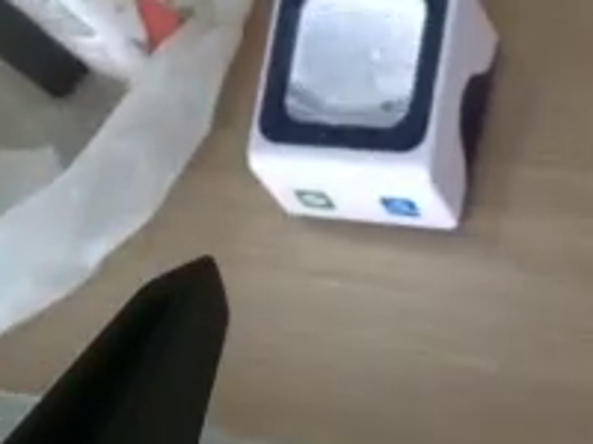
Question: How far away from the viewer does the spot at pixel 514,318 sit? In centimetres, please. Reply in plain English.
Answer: The estimated depth of the spot at pixel 514,318 from the camera is 44.8 centimetres.

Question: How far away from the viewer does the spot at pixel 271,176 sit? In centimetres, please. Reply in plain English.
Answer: The estimated depth of the spot at pixel 271,176 from the camera is 49.4 centimetres.

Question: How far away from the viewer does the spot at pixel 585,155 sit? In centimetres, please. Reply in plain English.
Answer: The estimated depth of the spot at pixel 585,155 from the camera is 46.6 centimetres.

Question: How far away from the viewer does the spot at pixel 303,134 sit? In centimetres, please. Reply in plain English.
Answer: The estimated depth of the spot at pixel 303,134 from the camera is 47.3 centimetres.

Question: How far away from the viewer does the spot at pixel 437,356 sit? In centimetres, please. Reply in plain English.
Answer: The estimated depth of the spot at pixel 437,356 from the camera is 45.8 centimetres.

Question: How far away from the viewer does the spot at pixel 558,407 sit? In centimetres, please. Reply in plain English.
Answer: The estimated depth of the spot at pixel 558,407 from the camera is 42.2 centimetres.

